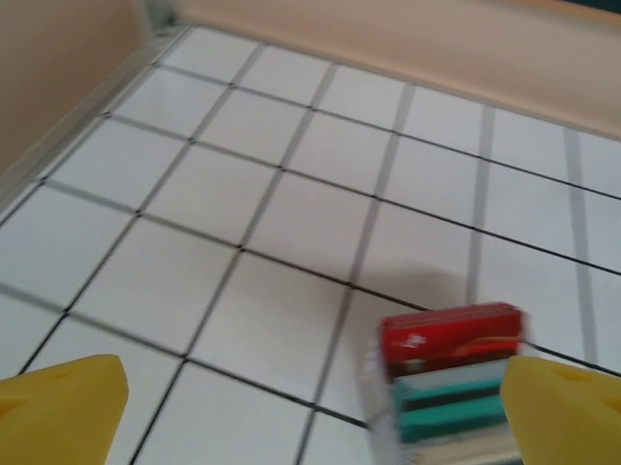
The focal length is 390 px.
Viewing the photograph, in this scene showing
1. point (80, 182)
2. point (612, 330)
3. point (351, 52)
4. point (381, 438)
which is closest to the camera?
point (381, 438)

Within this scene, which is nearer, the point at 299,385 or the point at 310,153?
the point at 299,385

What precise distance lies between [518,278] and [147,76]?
0.451 m

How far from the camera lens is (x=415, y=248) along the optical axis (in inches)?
13.61

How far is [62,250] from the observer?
314 mm

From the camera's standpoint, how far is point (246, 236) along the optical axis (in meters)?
0.338

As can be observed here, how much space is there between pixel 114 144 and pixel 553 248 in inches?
17.27

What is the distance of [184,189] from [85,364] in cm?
29.2

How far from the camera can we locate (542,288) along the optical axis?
335mm

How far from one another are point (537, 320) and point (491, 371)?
12.7 cm

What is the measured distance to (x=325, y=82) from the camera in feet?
1.533

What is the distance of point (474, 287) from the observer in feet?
1.080

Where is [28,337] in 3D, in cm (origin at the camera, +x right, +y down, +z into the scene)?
(-20.2, 7.4, 27.4)

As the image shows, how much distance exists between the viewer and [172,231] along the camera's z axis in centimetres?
33.4

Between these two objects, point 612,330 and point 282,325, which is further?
point 612,330

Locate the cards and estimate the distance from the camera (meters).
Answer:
(452,373), 0.219 meters

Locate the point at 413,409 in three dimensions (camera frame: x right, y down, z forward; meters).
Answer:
(0.061, 0.101, 0.221)

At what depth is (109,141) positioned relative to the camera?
38.5 cm
